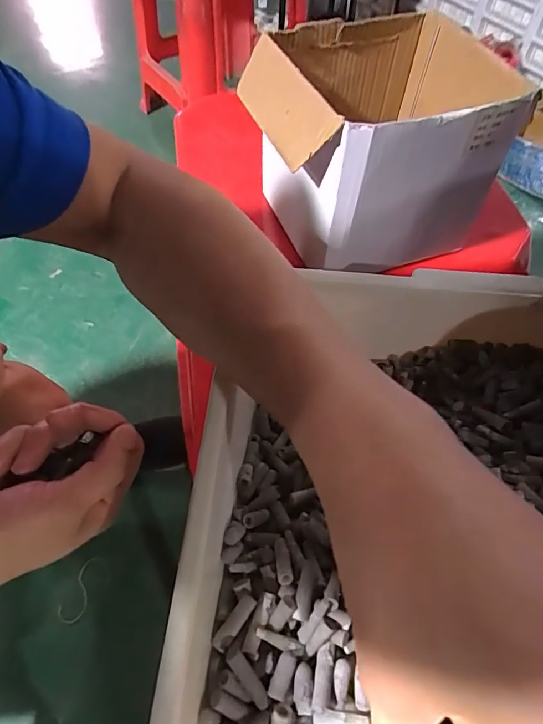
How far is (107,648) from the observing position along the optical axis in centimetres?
58.7

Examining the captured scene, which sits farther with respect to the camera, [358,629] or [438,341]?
[438,341]

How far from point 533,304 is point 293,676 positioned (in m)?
0.22

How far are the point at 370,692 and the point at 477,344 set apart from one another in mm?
204

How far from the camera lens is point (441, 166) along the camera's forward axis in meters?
0.27

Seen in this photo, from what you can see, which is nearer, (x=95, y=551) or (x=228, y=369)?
(x=228, y=369)

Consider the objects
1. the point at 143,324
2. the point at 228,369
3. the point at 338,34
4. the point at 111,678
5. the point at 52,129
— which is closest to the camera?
the point at 228,369

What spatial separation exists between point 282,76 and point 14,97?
0.15 meters

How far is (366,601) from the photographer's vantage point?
12.3 cm

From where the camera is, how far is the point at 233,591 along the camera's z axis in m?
0.19

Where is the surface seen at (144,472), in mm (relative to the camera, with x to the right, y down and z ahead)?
(-213, 186, 743)

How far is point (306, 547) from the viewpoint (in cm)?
19.6

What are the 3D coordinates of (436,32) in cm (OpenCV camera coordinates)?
(10.9, -21.8, 29.6)

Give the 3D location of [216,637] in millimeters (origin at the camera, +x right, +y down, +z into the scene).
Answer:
(-22, 109, 174)

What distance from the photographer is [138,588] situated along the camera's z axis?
64.7 cm

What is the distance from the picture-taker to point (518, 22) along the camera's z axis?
105.9 centimetres

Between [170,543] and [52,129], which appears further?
[170,543]

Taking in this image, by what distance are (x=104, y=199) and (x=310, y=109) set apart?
0.13 metres

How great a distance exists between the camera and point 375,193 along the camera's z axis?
0.879 ft

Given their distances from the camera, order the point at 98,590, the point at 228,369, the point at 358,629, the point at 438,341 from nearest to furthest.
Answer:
the point at 358,629, the point at 228,369, the point at 438,341, the point at 98,590

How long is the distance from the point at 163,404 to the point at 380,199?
68.8 cm

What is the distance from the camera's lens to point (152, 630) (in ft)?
1.98

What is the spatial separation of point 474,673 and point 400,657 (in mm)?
19
